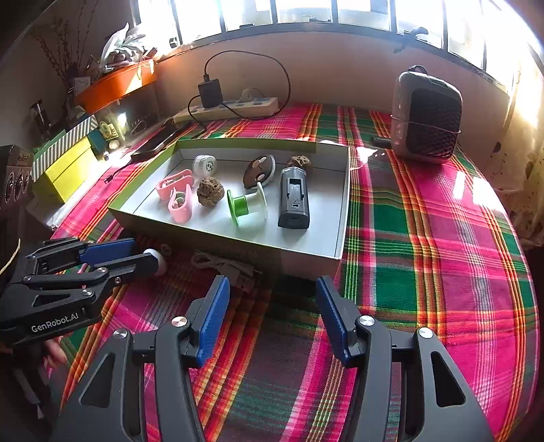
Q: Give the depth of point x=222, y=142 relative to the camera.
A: roughly 25.0 centimeters
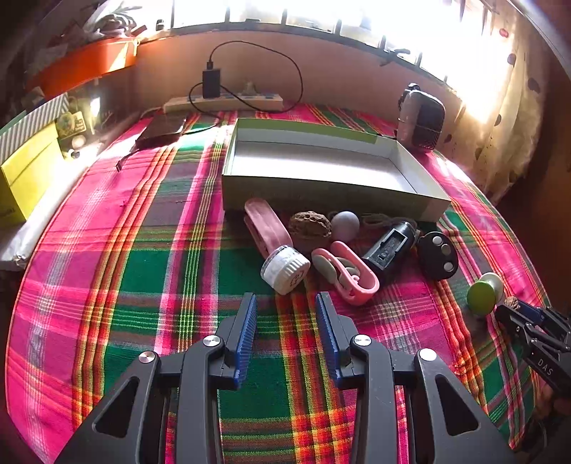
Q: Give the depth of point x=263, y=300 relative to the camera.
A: roughly 13.4 centimeters
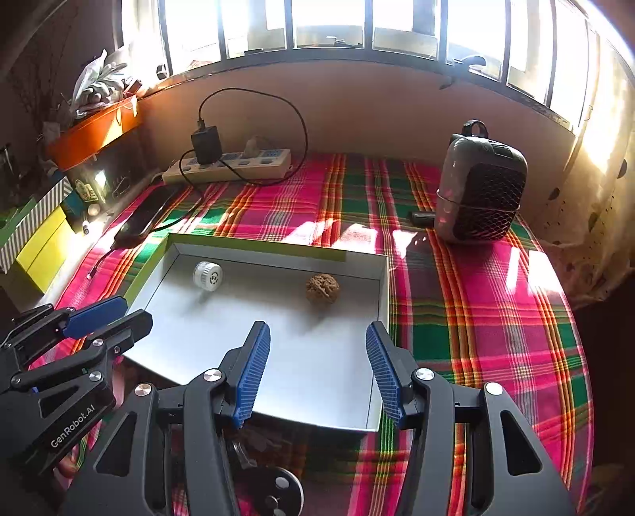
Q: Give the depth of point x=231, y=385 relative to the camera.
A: roughly 7.2 centimeters
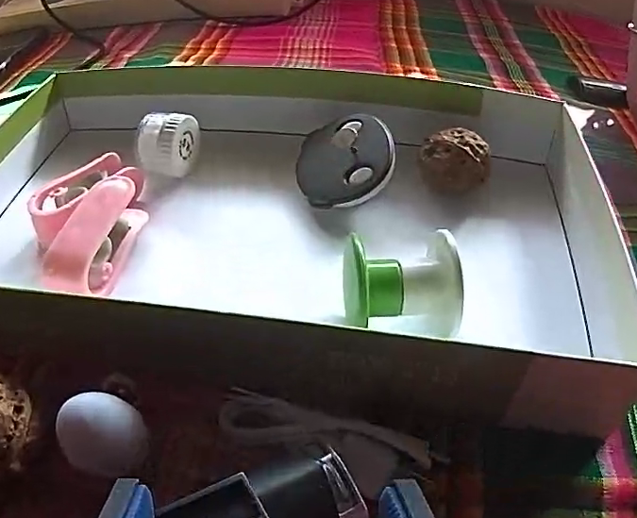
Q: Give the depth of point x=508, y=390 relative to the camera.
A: roughly 14.2 centimeters
